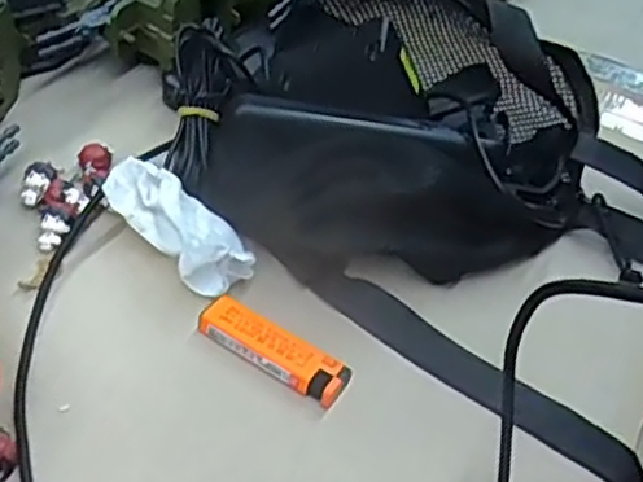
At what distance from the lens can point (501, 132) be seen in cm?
53.3

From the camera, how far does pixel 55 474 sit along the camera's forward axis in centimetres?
38.5

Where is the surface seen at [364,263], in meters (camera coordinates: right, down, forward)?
(0.024, 0.012, 0.483)

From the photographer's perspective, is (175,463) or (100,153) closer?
(175,463)

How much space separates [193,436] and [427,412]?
11.5cm

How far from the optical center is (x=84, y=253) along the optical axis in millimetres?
480

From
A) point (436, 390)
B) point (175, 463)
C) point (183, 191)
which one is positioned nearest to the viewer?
point (175, 463)

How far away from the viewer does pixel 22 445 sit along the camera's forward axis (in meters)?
0.39

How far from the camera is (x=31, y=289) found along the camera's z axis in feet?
1.49

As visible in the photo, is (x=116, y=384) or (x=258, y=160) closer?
(x=116, y=384)

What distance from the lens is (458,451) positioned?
1.357 feet

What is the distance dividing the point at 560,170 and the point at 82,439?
0.32m

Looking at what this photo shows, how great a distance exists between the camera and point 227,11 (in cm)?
61.4

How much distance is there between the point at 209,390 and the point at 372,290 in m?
0.11

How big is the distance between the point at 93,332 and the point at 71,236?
2.62 inches

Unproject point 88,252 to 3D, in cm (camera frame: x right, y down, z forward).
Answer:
(-13.2, 0.6, 48.0)

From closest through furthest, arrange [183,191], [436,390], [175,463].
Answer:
[175,463] < [436,390] < [183,191]

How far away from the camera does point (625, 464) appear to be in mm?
425

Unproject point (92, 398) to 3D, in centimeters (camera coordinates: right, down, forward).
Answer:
(-11.1, 7.6, 41.8)

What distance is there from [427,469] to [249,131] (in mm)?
199

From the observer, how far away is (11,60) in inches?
22.08

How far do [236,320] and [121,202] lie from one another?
0.10 m
